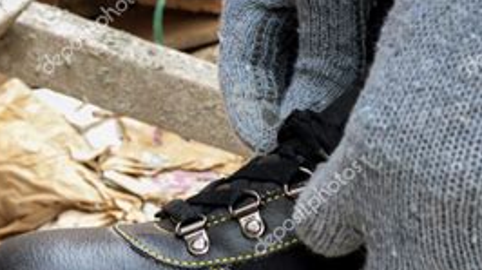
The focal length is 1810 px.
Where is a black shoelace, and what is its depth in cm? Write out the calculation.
Position in the image: (265, 169)
Edges: (173, 221), (341, 124)
Size in pixels = sqrt((341 - 173)^2 + (221 - 124)^2) = 194 px
Actual size: about 8.6 cm
Depth = focal length * actual size / size in pixels = 1810 * 8.6 / 194 = 80.2 cm
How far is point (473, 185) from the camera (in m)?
0.686
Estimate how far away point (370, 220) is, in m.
0.709
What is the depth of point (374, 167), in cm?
69.4
